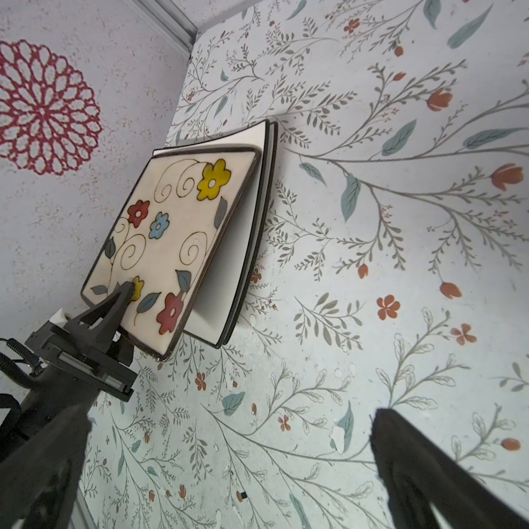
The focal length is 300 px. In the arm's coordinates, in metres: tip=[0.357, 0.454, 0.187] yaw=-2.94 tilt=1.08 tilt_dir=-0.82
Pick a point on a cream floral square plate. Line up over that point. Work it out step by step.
Cream floral square plate: pixel (178, 229)
Going straight down, the gripper lands at: (394, 403)
Error right in the image ≈ -0.178 m
Error up in the image ≈ 0.167 m
Image right, in the arm's axes = (cos(yaw), sin(yaw)) = (cos(-2.94), sin(-2.94)) = (-0.980, -0.200)
Image up, in the arm's axes = (-sin(yaw), cos(yaw)) = (0.200, -0.980)
Move = error right * image right + error up * image up = -0.178 * (-0.980, -0.200) + 0.167 * (0.200, -0.980) = (0.208, -0.128) m
New position = tip + move = (0.357, 0.454) + (0.208, -0.128) = (0.565, 0.326) m
Length of the move = sqrt(0.208^2 + (-0.128)^2) = 0.244 m
Lined up before moving (within 0.02 m)? 0.244 >= 0.02, so no
